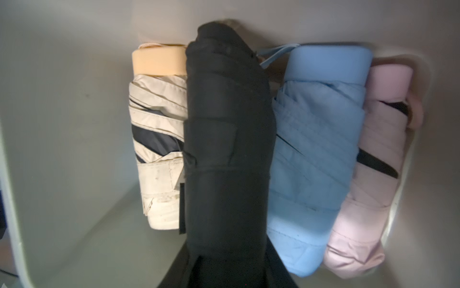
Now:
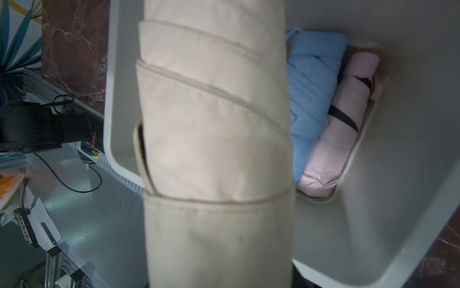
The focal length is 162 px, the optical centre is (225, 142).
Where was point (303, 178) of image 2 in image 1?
[331, 255]
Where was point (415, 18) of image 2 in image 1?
out of view
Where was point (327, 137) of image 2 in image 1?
[357, 195]
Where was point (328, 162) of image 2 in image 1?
[364, 229]
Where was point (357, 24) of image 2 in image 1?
[381, 28]
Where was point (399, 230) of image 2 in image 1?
out of view
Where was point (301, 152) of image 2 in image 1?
[326, 228]
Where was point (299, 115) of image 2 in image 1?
[313, 176]
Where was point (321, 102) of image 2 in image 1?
[344, 154]
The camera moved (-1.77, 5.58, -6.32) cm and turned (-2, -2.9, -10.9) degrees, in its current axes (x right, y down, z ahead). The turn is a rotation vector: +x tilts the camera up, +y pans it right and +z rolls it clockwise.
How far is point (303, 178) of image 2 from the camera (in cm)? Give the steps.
Same point in image 1: (331, 255)
Lens distortion: small, but non-square pixels can throw off triangulation
Estimated depth ≈ 19.1 cm
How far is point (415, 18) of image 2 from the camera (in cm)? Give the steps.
Same point in image 1: out of view, so can't triangulate
Estimated depth ≈ 12.4 cm
